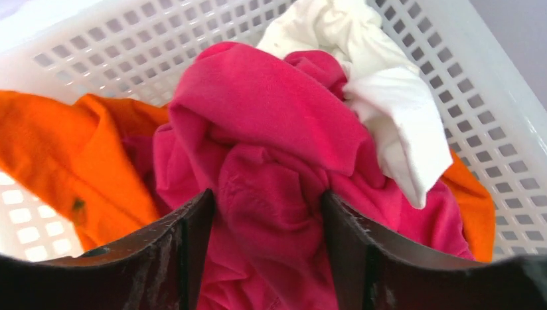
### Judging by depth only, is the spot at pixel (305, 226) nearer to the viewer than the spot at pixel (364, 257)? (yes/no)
No.

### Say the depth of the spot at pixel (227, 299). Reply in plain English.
5.6 inches.

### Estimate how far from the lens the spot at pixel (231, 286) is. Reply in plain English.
Approximately 5.6 inches.

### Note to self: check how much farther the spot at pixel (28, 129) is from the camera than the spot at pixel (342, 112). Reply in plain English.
Around 1.1 inches, I think.

